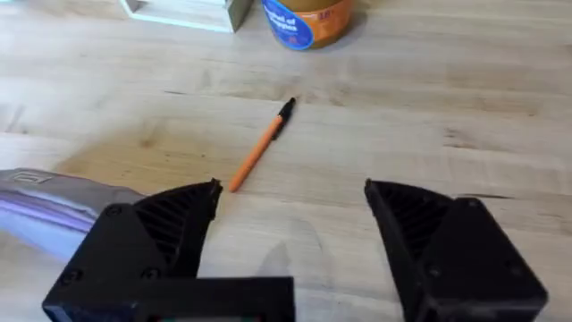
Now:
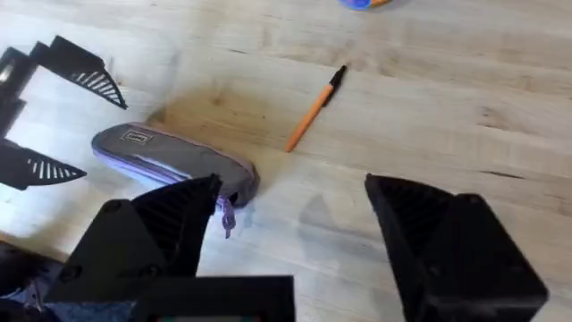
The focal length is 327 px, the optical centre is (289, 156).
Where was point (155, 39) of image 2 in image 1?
[80, 86]
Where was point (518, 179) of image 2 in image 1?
[504, 199]
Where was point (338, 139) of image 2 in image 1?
[292, 174]
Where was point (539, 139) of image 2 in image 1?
[511, 155]
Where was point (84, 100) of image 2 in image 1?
out of view
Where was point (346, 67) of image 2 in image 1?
[295, 100]
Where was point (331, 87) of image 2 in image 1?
[280, 119]
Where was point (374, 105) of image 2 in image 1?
[330, 135]
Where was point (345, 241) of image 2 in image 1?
[313, 301]
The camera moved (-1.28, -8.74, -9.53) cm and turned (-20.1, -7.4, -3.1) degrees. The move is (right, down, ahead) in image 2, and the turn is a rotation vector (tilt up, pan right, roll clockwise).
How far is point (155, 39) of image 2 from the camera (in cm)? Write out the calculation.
Match in image 1: (80, 86)
Lens distortion: small
With the camera's turn undone = (80, 86) rotated by (20.1, 7.4, 3.1) degrees = (117, -50)
Parallax in y = -50 - 39 = -89 px
Pixels from centre = -50 - 156 = -206 px
Depth = (focal length * move down - pixels from centre * move ahead) / parallax = (327 * (-8.74) - (-206) * (-9.53)) / (-89) = (-2857.98 - 1963.18) / (-89) = -4821.16 / (-89) = 54.2 cm
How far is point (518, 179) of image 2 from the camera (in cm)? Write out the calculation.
Match in image 1: (504, 199)
Lens distortion: small
With the camera's turn undone = (504, 199) rotated by (20.1, 7.4, 3.1) degrees = (573, 96)
Parallax in y = 96 - 179 = -83 px
Pixels from centre = 96 - 156 = -60 px
Depth = (focal length * move down - pixels from centre * move ahead) / parallax = (327 * (-8.74) - (-60) * (-9.53)) / (-83) = (-2857.98 - 571.8) / (-83) = -3429.78 / (-83) = 41.3 cm
